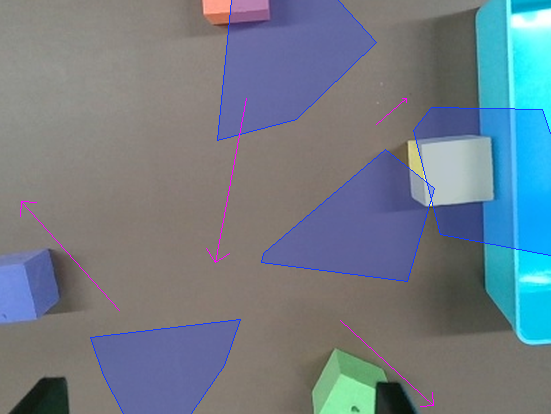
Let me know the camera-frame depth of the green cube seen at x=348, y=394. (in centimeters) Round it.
52 centimeters.
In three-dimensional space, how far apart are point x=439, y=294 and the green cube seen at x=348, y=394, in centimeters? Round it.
15 centimeters.
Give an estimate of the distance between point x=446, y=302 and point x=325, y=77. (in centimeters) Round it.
27 centimeters.
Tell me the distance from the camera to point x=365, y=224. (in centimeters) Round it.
56 centimeters.
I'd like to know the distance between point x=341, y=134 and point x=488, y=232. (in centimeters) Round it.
18 centimeters.
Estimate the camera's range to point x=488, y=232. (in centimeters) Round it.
54 centimeters.
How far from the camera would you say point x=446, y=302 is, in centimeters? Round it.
57 centimeters.
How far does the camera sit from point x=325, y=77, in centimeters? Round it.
53 centimeters.
